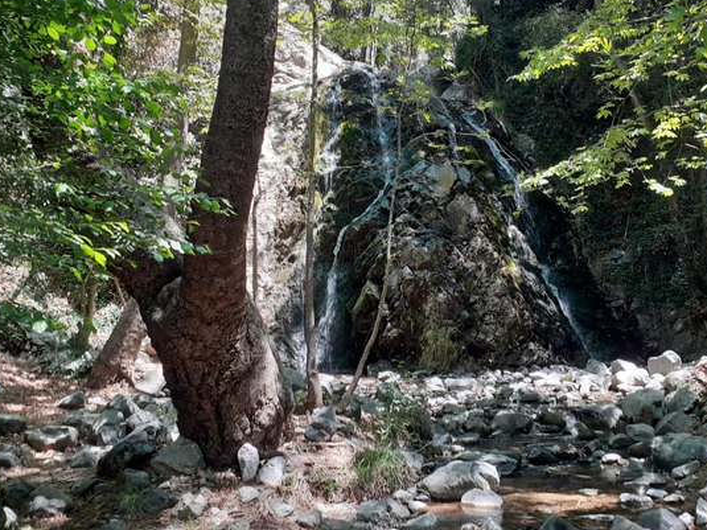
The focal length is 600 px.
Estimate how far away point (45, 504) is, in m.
4.070
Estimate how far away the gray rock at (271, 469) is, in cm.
467.2
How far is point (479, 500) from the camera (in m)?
5.088
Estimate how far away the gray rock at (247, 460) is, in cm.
468.0
